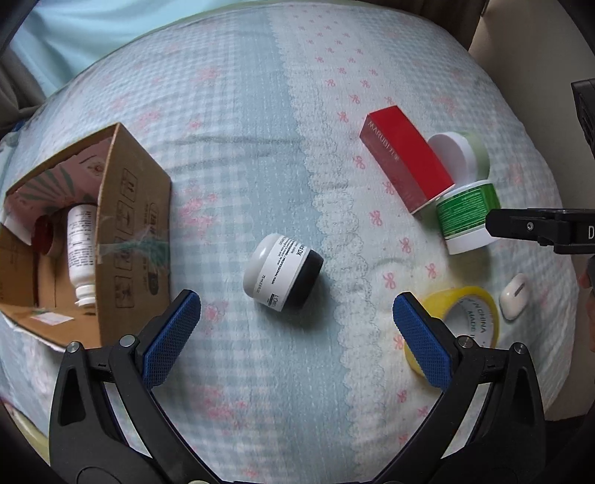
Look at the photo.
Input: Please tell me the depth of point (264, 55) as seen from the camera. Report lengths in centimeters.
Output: 28.9 cm
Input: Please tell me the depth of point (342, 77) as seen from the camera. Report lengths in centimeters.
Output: 28.0 cm
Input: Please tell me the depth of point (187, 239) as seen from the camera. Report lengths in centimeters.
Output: 21.7 cm
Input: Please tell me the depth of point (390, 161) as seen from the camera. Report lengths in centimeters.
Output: 21.2 cm
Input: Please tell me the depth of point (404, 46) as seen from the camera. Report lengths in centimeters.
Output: 32.3 cm
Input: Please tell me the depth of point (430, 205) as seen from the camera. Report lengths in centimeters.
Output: 22.0 cm
